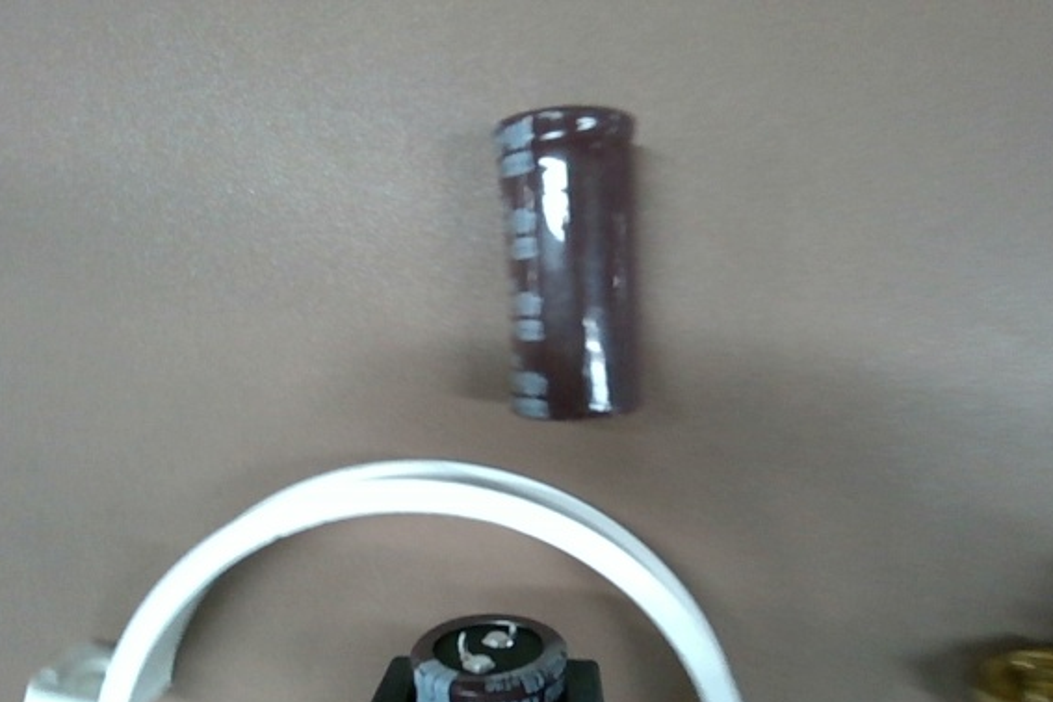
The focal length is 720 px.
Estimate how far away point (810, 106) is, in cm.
16.1
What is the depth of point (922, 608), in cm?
18.3
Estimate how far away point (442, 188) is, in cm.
16.8
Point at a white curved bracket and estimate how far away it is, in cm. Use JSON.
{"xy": [99, 688], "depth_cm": 17.9}
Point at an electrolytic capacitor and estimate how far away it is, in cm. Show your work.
Pixel: (565, 175)
Opposite edges: (563, 106), (571, 416)
Apparent size = sqrt((571 - 563)^2 + (416 - 106)^2) = 310 px
Physical size: about 6.1 cm
Distance from the camera = focal length * physical size / apparent size = 720 * 6.1 / 310 = 14.2 cm
